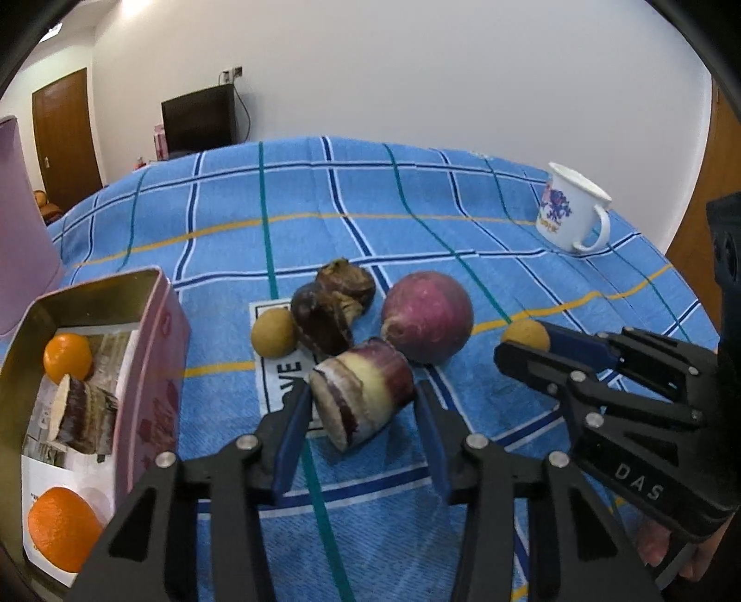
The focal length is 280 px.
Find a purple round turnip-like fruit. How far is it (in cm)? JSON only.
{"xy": [428, 310], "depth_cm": 13.4}
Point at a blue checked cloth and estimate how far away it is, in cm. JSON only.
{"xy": [394, 210], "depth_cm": 29.4}
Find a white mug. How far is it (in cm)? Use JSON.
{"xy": [572, 203], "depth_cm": 25.4}
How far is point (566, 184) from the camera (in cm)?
24.7
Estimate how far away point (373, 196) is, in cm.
29.7
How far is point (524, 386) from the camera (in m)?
0.15
